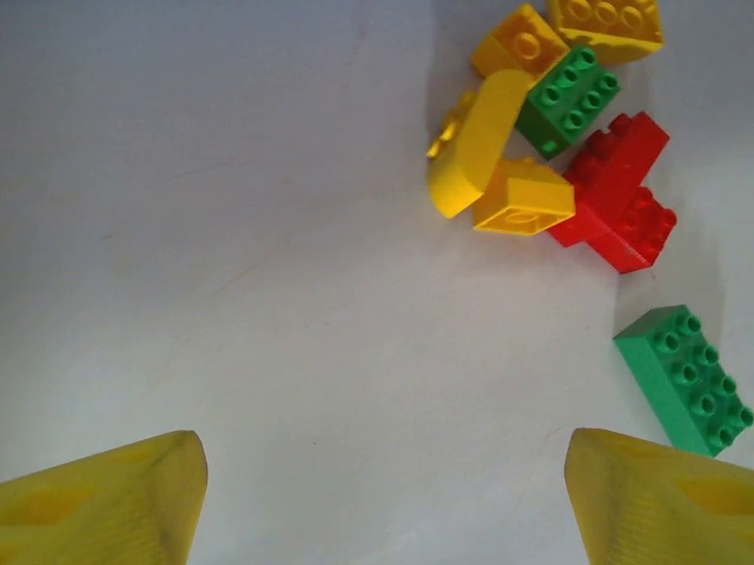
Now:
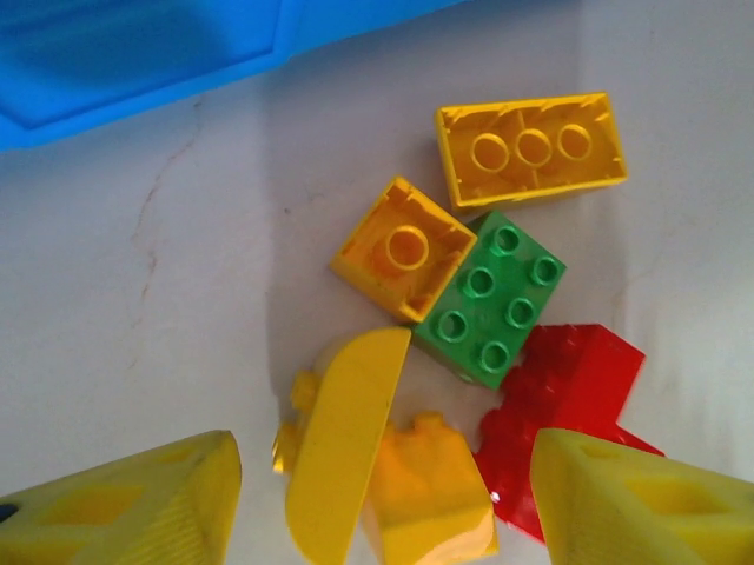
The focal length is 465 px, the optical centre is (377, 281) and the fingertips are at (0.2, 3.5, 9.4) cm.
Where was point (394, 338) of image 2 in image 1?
[523, 76]
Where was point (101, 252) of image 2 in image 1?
[333, 19]
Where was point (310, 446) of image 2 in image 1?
[472, 119]
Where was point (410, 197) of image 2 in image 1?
[531, 19]
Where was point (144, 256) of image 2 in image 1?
[357, 27]
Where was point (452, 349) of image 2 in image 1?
[548, 111]
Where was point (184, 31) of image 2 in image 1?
out of view
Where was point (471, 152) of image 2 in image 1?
[569, 5]
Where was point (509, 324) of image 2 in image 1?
[585, 106]
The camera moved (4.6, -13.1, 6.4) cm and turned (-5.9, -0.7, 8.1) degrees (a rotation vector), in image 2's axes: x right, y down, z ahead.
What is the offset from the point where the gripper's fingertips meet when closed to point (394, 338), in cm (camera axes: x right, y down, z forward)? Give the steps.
Match in image 1: (523, 76)
Lens distortion: small
Without the rotation = (523, 76) rotated by (5.9, 0.7, -8.1) degrees = (502, -5)
Disparity in y = -5 - 338 = -343 px
Pixels from centre = -5 - 281 = -286 px
Depth = (focal length · move down - pixels from centre · move ahead) / disparity = (465 · (-13.1) - (-286) · 6.4) / (-343) = (-6091.5 - (-1830.4)) / (-343) = -4261.1 / (-343) = 12.4 cm
Right of the camera = (x - centre x) · depth / focal length = (394 - 377) · 12.4 / 465 = 0.5 cm
Down from the camera = (y - centre y) · depth / focal length = (338 - 281) · 12.4 / 465 = 1.5 cm
Offset = (right, down, depth) - fingertips = (0.5, 1.5, 12.4) - (0.2, 3.5, 9.4) = (0.3, -2.0, 3.0) cm
Between the fingers? no
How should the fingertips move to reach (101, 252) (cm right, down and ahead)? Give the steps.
Match in image 1: (333, 19)
Lens distortion: small
Without the rotation = (333, 19) rotated by (5.9, 0.7, -8.1) degrees = (294, -38)
Disparity in y = -38 - 252 = -290 px
Pixels from centre = -38 - 281 = -319 px
Depth = (focal length · move down - pixels from centre · move ahead) / disparity = (465 · (-13.1) - (-319) · 6.4) / (-290) = (-6091.5 - (-2041.6)) / (-290) = -4049.9 / (-290) = 14.0 cm
Right of the camera = (x - centre x) · depth / focal length = (101 - 377) · 14.0 / 465 = -8.3 cm
Down from the camera = (y - centre y) · depth / focal length = (252 - 281) · 14.0 / 465 = -0.9 cm
Offset = (right, down, depth) - fingertips = (-8.3, -0.9, 14.0) - (0.2, 3.5, 9.4) = (-8.5, -4.4, 4.6) cm
Between the fingers? no
